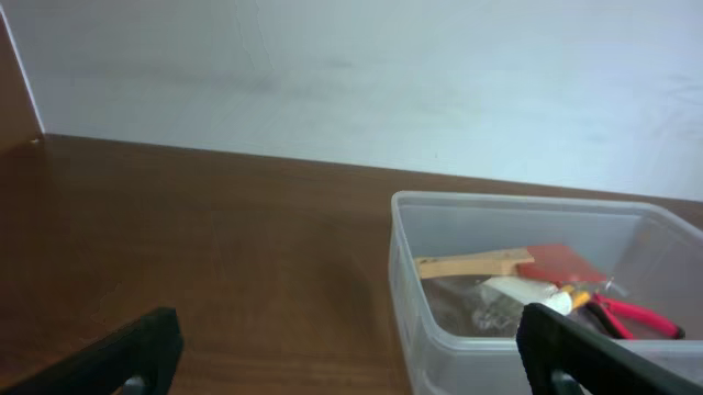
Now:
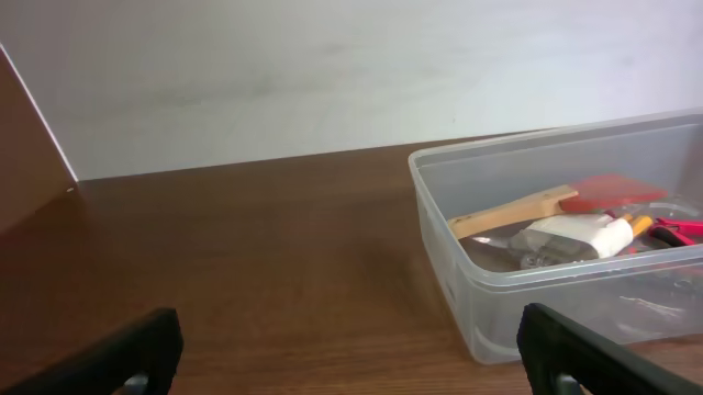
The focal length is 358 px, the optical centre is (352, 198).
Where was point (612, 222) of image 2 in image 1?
[557, 293]
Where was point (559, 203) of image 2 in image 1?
[516, 266]
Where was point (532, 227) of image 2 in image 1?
[488, 283]
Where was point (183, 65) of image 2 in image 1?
[185, 44]
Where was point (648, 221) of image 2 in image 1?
[586, 296]
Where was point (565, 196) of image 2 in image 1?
[522, 261]
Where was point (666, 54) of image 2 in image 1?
[630, 141]
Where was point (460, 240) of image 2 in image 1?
[423, 284]
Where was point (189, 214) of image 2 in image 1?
[162, 197]
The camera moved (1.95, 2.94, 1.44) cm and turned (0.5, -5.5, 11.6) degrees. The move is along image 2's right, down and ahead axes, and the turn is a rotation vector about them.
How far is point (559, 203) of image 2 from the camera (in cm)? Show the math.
Same point in image 1: (516, 266)
Lens distortion: small
Without the rotation = (516, 266) rotated by (-0.5, 5.5, -11.6) degrees = (571, 233)
Shift in y = 233 - 203 = 30 px
Pixels from centre = 233 - 198 = 35 px
Depth = (focal length * move down - pixels from centre * move ahead) / shift = (358 * 2.94 - 35 * 1.44) / 30 = (1052.52 - 50.4) / 30 = 1002.12 / 30 = 33.4 cm
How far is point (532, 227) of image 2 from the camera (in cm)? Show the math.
Same point in image 1: (488, 283)
Lens distortion: small
Without the rotation = (488, 283) rotated by (-0.5, 5.5, -11.6) degrees = (545, 256)
Shift in y = 256 - 227 = 29 px
Pixels from centre = 256 - 198 = 58 px
Depth = (focal length * move down - pixels from centre * move ahead) / shift = (358 * 2.94 - 58 * 1.44) / 29 = (1052.52 - 83.52) / 29 = 969 / 29 = 33.4 cm
